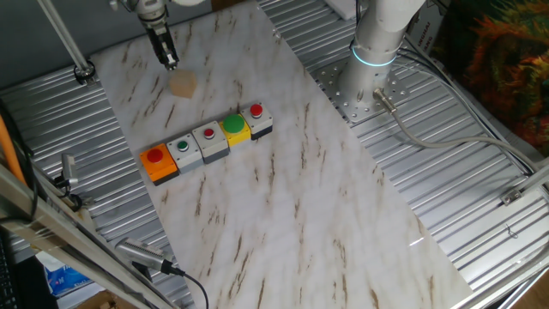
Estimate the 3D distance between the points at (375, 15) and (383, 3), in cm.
5.2
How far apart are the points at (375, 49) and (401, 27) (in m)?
0.086
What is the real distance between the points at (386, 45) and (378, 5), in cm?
14.0
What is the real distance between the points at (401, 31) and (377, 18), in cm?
8.7
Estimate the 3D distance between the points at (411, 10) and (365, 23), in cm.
11.8
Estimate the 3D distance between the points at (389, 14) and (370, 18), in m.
0.063
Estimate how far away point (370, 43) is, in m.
1.033
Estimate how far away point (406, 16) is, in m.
0.946
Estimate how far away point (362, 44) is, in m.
1.055
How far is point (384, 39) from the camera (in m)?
1.006
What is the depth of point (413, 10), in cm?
93.4
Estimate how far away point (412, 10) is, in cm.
93.1
